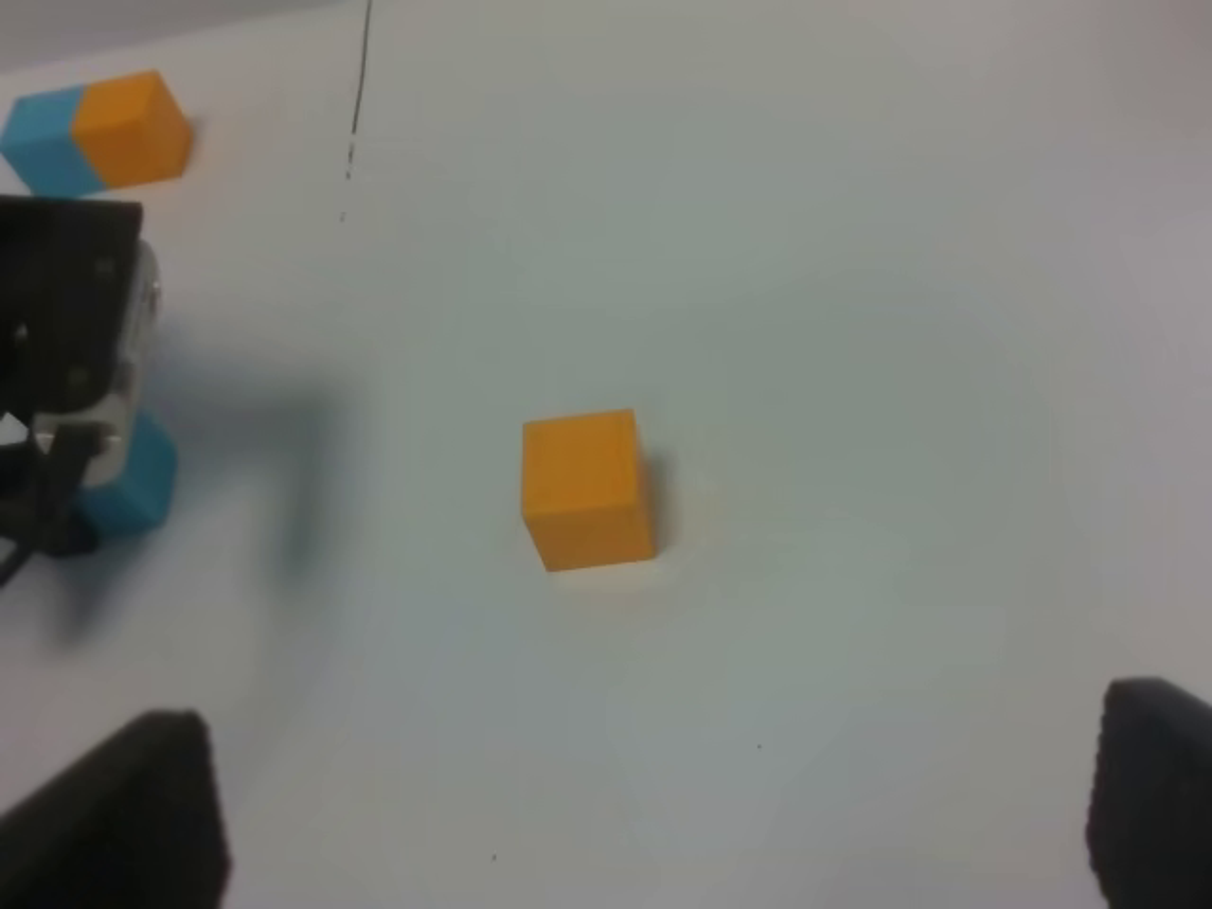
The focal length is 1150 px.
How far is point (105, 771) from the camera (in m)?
0.101
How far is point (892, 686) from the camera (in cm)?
32.4
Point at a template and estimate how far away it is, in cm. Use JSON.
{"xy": [95, 129], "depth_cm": 48.3}
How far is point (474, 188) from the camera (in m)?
0.484
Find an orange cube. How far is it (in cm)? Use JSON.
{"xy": [589, 489], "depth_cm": 33.2}
